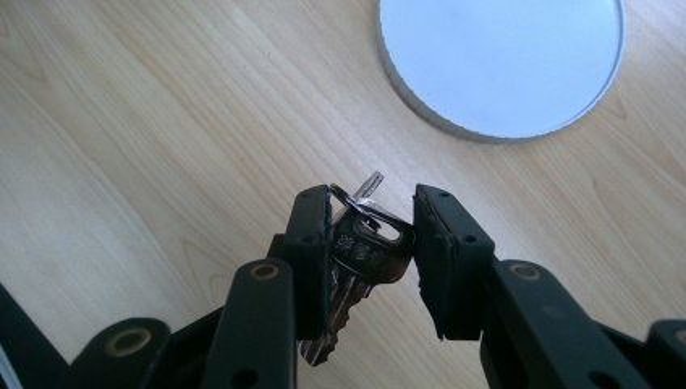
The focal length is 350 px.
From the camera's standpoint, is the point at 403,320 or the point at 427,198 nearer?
the point at 427,198

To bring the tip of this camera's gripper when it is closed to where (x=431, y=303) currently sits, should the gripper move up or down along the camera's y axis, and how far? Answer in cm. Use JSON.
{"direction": "down", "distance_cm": 2.1}

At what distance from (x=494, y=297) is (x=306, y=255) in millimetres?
39

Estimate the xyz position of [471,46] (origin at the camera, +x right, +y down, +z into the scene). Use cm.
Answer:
(8.7, -9.9, 23.5)

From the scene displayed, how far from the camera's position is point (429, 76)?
230 mm

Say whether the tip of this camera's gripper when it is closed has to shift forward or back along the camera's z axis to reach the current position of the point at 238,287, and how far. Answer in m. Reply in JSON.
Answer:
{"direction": "back", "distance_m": 0.047}

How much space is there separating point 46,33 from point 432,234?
289 millimetres

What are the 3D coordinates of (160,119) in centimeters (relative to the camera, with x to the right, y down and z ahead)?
(-12.0, -4.9, 23.1)

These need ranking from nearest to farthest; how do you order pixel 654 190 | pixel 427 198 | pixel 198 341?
pixel 198 341, pixel 427 198, pixel 654 190

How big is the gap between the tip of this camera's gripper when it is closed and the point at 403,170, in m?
0.129

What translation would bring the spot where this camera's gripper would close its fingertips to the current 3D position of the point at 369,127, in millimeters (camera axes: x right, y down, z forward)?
(10, -51, 124)

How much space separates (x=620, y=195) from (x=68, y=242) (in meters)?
0.367

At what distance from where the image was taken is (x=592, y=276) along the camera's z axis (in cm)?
23.4

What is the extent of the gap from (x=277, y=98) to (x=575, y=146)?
8.17 inches

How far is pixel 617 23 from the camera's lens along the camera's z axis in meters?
0.241

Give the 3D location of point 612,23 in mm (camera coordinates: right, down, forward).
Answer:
(186, -118, 241)

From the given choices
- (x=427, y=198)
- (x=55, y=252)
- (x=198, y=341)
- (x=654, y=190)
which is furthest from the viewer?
(x=654, y=190)

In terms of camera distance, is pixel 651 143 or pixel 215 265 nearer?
pixel 215 265

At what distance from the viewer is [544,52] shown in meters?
0.238

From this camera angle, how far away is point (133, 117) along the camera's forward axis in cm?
23.1

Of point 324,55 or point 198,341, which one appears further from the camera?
point 324,55

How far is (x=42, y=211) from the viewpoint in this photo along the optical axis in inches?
8.77

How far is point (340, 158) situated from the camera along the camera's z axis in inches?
9.21

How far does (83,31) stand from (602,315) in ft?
1.299

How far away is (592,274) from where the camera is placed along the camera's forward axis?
0.234 meters

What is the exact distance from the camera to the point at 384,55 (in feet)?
0.772

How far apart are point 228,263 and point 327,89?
5.17 inches
